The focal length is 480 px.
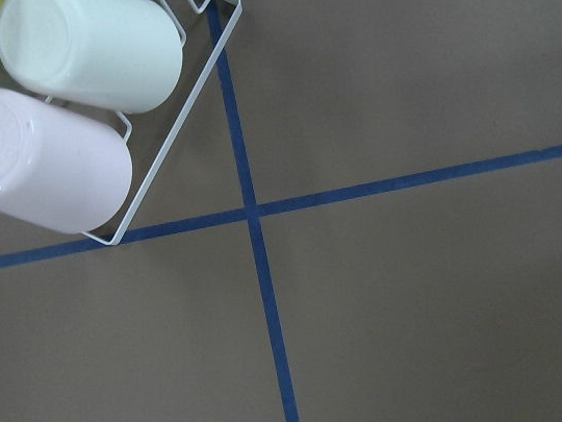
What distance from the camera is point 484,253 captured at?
37.9 centimetres

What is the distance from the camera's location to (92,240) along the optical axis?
1.267 ft

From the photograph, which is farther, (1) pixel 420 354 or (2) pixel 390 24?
(2) pixel 390 24

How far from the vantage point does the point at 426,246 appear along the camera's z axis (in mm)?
381

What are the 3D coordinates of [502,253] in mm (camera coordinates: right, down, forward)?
(171, 33, 379)

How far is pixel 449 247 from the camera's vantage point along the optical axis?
1.248ft

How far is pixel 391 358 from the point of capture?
0.37m

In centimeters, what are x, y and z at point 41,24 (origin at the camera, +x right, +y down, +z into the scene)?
(-12.0, -9.3, 23.8)

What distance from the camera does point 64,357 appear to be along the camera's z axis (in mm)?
377

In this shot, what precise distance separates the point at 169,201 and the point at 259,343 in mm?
133

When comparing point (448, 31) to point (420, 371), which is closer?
point (420, 371)

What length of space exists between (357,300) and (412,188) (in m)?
0.10

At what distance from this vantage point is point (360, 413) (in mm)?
368

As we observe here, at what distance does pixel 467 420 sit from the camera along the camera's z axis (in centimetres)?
36.6

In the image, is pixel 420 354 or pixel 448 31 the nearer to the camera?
pixel 420 354

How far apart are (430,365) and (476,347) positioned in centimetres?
3.7

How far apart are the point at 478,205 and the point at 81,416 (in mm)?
349

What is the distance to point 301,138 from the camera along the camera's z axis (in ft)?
1.29

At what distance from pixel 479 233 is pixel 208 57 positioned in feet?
0.85

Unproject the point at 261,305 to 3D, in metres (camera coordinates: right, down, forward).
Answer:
(-0.015, 0.074, 0.378)

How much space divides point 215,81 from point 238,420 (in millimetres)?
269
